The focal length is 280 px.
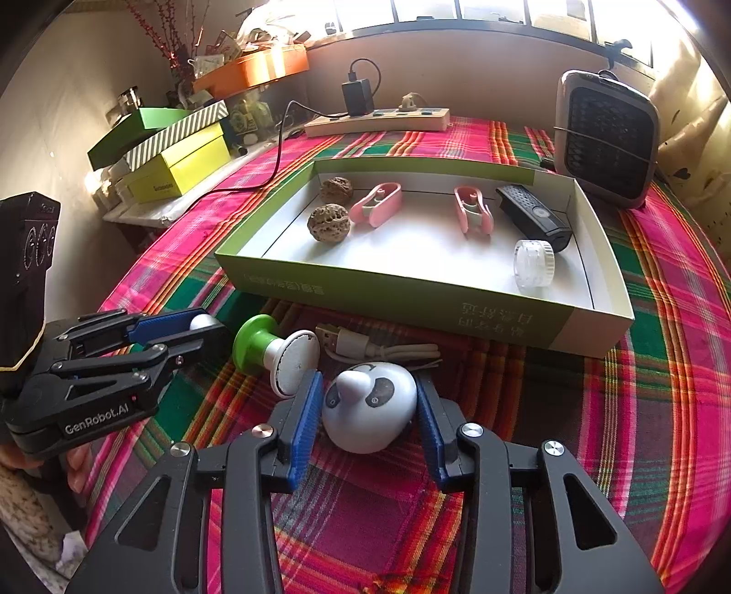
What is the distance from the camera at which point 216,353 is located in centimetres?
15.0

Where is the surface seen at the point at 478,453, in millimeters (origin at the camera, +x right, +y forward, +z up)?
(32, 66, -41)

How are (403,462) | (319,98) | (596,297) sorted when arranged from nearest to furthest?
(403,462) → (596,297) → (319,98)

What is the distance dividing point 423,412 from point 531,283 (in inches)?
3.90

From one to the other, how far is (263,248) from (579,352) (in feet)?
0.730

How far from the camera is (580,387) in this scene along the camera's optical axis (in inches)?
4.15

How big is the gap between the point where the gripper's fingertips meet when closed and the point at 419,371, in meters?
0.026

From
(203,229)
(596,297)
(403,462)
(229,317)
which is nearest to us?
(403,462)

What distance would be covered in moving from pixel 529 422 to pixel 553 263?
84mm

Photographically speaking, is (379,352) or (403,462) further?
(379,352)

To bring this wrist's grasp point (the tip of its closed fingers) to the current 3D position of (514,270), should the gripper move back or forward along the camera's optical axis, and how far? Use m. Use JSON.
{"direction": "forward", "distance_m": 0.026}

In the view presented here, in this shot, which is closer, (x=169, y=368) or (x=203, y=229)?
(x=169, y=368)

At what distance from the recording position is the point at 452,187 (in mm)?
216

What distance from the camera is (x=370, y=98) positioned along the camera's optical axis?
397mm

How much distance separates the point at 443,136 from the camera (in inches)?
13.38

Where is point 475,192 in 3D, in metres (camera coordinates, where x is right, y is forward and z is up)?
(0.087, 0.192, 0.089)

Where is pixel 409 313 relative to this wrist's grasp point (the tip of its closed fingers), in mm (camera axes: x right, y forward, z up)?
(22, 9, 33)

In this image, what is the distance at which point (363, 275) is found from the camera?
0.128 meters

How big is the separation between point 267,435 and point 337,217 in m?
0.156

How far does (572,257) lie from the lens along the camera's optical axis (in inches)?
6.12

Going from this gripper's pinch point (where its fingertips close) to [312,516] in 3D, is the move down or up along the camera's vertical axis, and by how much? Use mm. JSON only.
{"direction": "down", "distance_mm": 53}

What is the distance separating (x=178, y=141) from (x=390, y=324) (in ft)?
1.659

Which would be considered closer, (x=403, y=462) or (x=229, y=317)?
(x=403, y=462)

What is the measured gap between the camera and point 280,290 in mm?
166

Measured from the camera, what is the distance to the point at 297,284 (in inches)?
6.03

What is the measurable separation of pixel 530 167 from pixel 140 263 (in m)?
0.484

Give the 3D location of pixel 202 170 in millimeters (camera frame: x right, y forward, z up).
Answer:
(-306, 426, 259)
